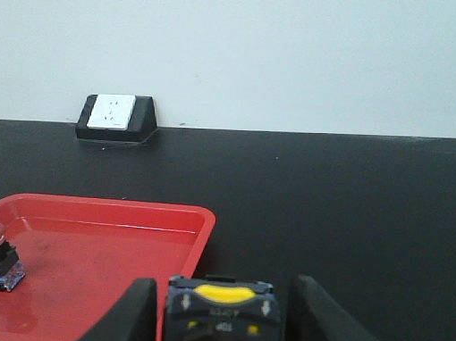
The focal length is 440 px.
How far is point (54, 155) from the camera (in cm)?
86.6
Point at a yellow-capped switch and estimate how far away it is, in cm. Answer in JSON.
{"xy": [221, 314], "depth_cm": 9.5}
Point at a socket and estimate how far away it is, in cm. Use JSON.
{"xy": [116, 115], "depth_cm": 91.4}
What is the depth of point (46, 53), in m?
0.948
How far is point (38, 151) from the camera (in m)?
0.887
